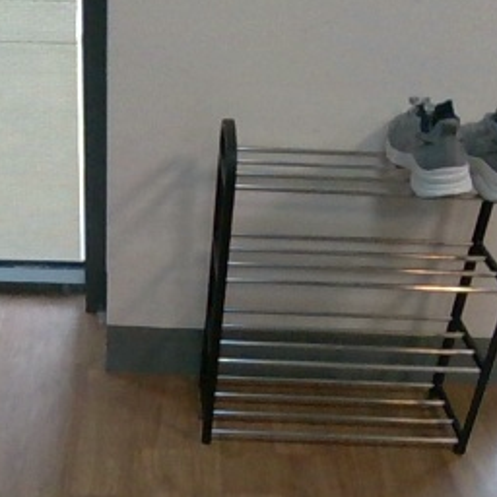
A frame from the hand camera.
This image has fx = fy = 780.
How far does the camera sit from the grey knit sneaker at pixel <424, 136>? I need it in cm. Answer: Approximately 109.2 centimeters.
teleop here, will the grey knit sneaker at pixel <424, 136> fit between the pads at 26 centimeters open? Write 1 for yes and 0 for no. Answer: 1
